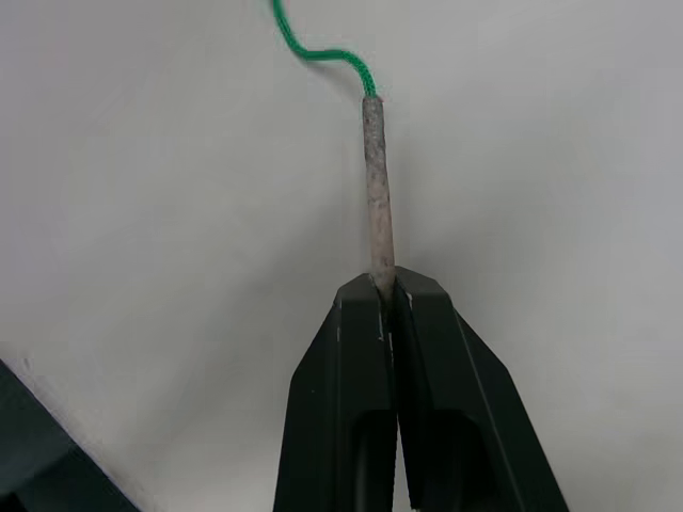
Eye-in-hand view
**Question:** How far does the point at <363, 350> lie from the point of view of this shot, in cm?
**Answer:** Approximately 6.5 cm.

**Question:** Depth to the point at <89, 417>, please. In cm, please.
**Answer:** Roughly 10.8 cm from the viewpoint.

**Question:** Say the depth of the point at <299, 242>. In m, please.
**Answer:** Maybe 0.107 m.

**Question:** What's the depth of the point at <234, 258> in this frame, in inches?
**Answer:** Maybe 4.2 in.

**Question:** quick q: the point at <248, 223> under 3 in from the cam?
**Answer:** no

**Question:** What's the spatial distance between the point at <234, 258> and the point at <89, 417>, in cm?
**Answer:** Around 5.7 cm.

